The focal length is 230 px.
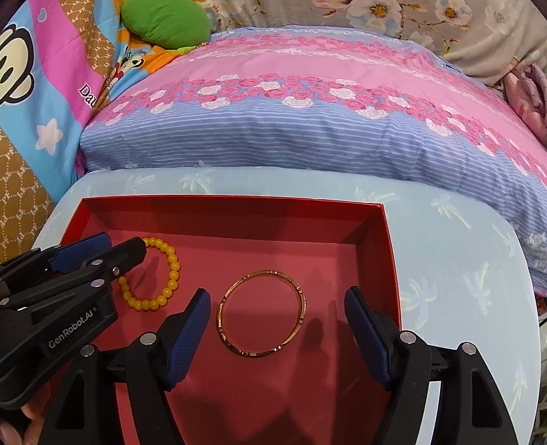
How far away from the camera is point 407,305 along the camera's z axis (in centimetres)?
13.9

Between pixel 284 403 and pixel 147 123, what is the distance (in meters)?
0.347

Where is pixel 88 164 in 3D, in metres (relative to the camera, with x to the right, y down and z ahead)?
(-0.341, -0.112, 0.315)

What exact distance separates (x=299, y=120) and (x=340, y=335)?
0.215 metres

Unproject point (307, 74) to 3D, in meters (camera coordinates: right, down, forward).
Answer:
(0.056, -0.249, 0.327)

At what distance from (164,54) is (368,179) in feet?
2.182

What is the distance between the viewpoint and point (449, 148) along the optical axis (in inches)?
8.25

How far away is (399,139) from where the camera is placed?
0.220 m

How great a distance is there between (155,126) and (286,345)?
30.1cm

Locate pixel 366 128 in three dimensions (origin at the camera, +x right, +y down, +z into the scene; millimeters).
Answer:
(103, -105, 226)

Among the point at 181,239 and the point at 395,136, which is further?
the point at 395,136

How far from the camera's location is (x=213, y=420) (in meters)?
0.102

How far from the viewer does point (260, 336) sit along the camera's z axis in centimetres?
13.6

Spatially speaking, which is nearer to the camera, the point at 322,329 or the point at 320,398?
the point at 320,398

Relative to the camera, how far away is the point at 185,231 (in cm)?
17.7

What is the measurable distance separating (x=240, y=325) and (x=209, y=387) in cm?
4.9

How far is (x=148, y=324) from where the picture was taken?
140 millimetres

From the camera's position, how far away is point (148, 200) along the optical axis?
6.00 inches

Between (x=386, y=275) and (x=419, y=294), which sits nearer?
(x=386, y=275)

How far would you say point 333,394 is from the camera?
0.110m

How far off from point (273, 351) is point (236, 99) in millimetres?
287

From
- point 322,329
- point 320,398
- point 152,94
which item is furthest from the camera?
point 152,94

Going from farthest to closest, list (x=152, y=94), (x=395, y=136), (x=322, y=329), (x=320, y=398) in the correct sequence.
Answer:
(x=152, y=94) → (x=395, y=136) → (x=322, y=329) → (x=320, y=398)
